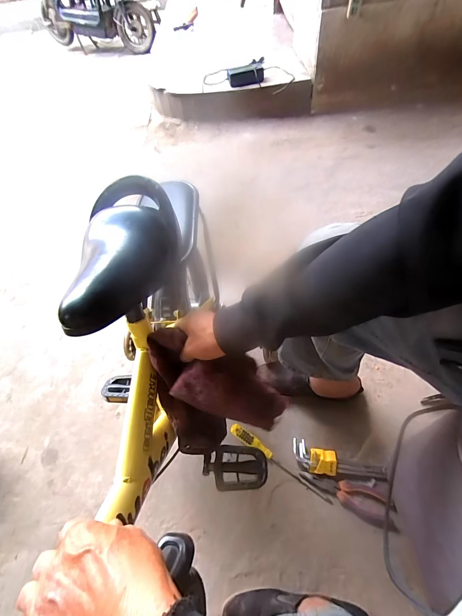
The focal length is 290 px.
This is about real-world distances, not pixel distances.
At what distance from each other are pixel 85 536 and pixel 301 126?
206.4 cm

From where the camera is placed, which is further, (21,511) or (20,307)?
(20,307)

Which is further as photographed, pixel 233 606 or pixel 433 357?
pixel 233 606

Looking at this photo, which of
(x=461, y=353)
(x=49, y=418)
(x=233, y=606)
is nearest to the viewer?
(x=461, y=353)

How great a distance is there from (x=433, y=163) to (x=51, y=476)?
175.9cm

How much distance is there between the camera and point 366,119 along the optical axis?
5.782 ft

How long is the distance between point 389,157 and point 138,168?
4.624 ft

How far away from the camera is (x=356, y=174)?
1426mm

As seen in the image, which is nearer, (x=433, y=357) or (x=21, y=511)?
(x=433, y=357)

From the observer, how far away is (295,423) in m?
0.70

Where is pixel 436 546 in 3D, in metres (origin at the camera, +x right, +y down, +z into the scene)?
(0.308, 0.356, 0.437)

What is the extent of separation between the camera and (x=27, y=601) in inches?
8.60

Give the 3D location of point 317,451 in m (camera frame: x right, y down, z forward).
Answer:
(0.187, 0.311, 0.633)

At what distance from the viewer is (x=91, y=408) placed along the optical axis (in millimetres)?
778

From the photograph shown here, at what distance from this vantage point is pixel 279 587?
0.54m

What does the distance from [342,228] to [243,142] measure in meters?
1.65

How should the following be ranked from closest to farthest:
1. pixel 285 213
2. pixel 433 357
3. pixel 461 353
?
pixel 461 353 → pixel 433 357 → pixel 285 213

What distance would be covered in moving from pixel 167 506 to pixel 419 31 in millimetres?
2239

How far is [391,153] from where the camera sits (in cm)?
155.1

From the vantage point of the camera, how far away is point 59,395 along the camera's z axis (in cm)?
82.9

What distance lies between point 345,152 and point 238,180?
63.6 cm

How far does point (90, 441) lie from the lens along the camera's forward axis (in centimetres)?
72.5

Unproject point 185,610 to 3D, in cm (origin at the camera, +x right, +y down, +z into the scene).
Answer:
(-2.8, 18.6, 18.0)
